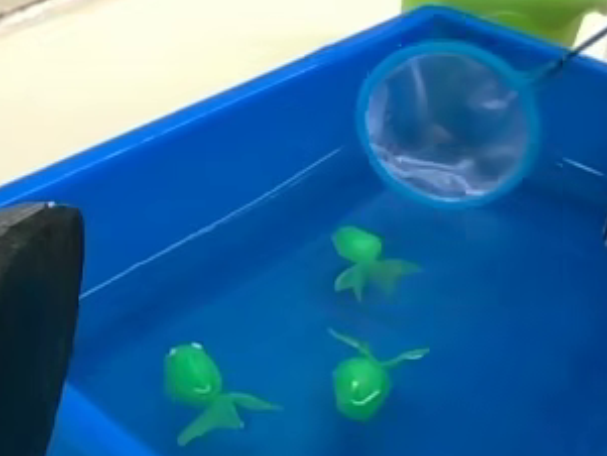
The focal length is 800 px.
Input: Determine whether the surface at (378,366) or the surface at (378,43) is closer to the camera.
Output: surface at (378,366)
Input: Report the depth value at the surface at (146,277). Report lengths in inches. Roughly is fine. Digits only.
Output: 11
Input: distance from camera to the surface at (144,150) (inches)? Roughly is fine. Digits only.
Output: 10
Input: Along the viewing direction, how far away is the surface at (442,198) (inches)? Roughly is fine. Digits only.
Output: 13
